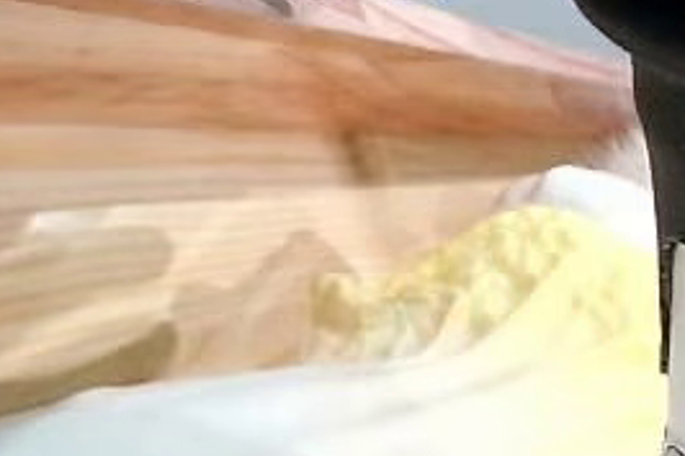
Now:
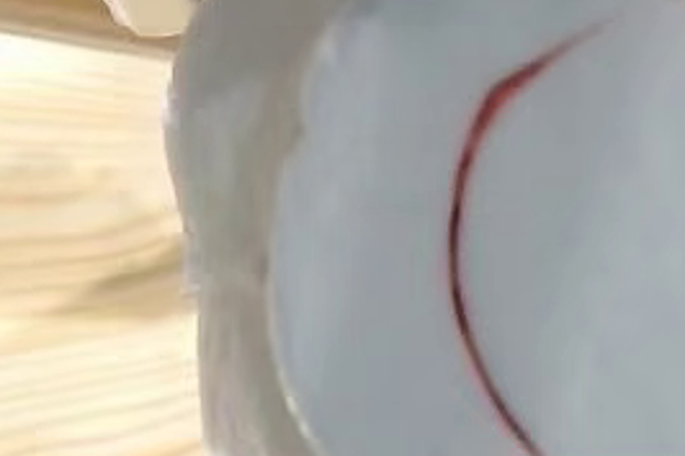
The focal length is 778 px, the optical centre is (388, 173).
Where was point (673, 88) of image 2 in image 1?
out of view
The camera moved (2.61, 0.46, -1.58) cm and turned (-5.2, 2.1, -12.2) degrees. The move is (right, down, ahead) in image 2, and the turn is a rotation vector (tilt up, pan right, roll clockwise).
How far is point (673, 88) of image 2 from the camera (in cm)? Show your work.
Same point in image 1: out of view, so can't triangulate
Estimated depth ≈ 5.1 cm
